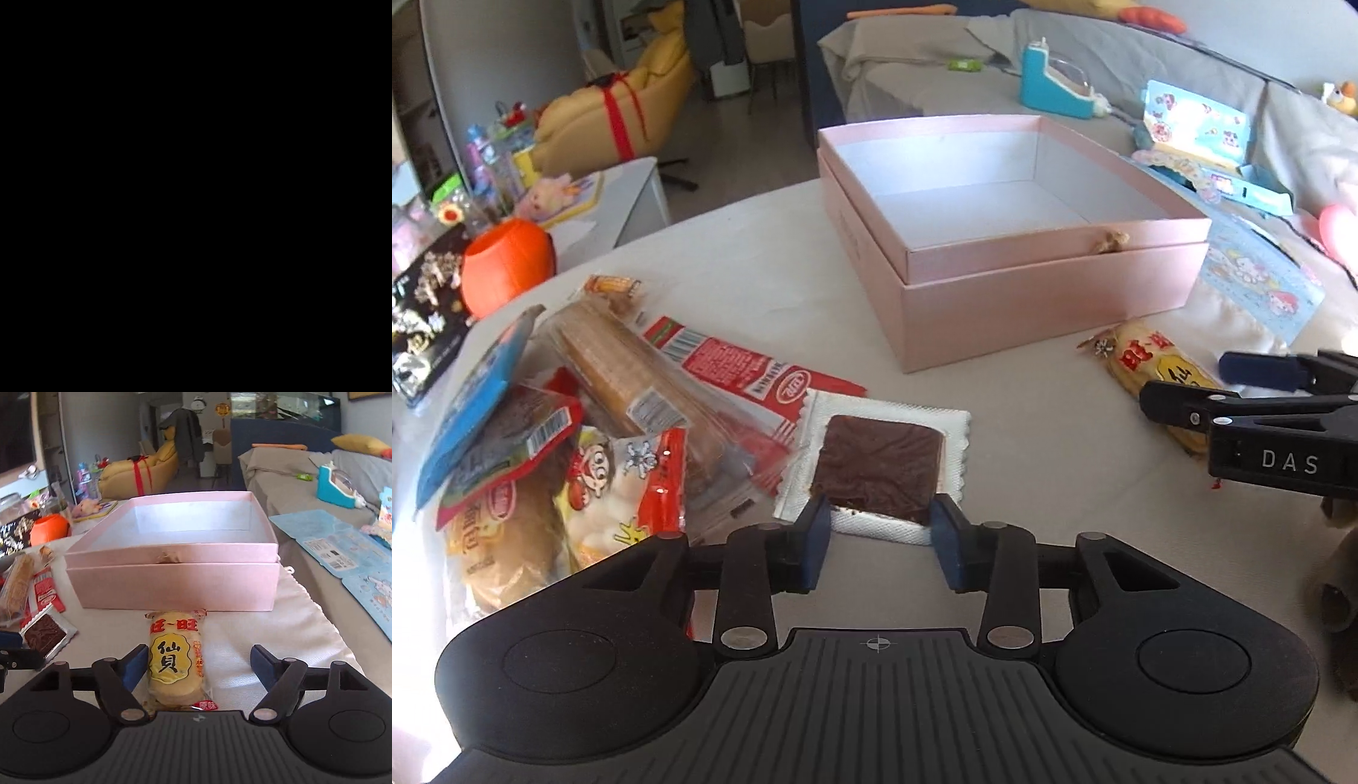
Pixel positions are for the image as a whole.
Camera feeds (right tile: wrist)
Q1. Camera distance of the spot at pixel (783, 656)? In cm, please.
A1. The camera is separated from the spot at pixel (783, 656) by 5.6 centimeters.

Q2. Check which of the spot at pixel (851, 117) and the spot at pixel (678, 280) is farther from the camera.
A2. In terms of distance to the camera, between the spot at pixel (851, 117) and the spot at pixel (678, 280) the larger belongs to the spot at pixel (851, 117).

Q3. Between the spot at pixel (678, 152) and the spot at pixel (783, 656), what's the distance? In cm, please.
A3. The distance from the spot at pixel (678, 152) to the spot at pixel (783, 656) is 271.7 centimeters.

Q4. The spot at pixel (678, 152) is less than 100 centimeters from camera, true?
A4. no

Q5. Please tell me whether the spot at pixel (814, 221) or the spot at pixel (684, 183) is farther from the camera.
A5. Ranking the spot at pixel (814, 221) and the spot at pixel (684, 183) by depth, the farther comes out as the spot at pixel (684, 183).

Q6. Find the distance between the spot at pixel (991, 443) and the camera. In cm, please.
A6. The spot at pixel (991, 443) sits 18.5 centimeters from the camera.

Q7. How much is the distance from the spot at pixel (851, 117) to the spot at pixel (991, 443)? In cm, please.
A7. The spot at pixel (851, 117) and the spot at pixel (991, 443) sit about 161.5 centimeters from each other.

